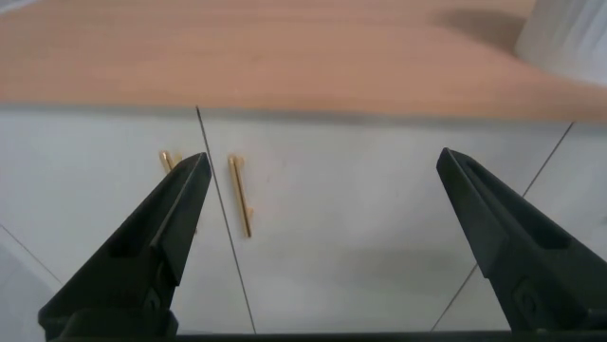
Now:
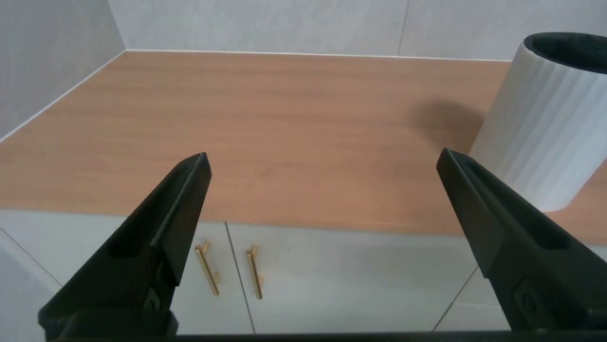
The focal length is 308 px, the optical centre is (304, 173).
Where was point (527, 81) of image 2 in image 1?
out of view
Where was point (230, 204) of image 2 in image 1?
[204, 82]
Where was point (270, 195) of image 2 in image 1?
[259, 74]
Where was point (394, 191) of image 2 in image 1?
[425, 71]
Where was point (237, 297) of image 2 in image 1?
[223, 245]
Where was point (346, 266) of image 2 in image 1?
[360, 187]
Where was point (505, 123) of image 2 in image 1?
out of view
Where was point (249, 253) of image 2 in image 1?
[232, 158]
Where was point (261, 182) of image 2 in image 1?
[247, 65]
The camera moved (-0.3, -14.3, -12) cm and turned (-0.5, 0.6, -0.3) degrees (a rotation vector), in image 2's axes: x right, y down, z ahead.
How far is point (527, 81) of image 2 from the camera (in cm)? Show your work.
Match in image 1: out of view, so can't triangulate
Estimated depth ≈ 37.1 cm
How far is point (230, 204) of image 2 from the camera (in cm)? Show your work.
Match in image 1: (204, 82)
Lens distortion: small
Without the rotation = (204, 82) rotated by (0.5, -0.6, 0.3) degrees = (201, 78)
Shift in y = 78 − 204 = -126 px
Pixels from centre = 78 − 173 = -95 px
Depth = (focal length × move down − pixels from centre × move ahead) ÷ shift = (308 × (-14.3) − (-95) × (-12)) ÷ (-126) = (-4404.4 − 1140) ÷ (-126) = -5544.4 ÷ (-126) = 44.0 cm
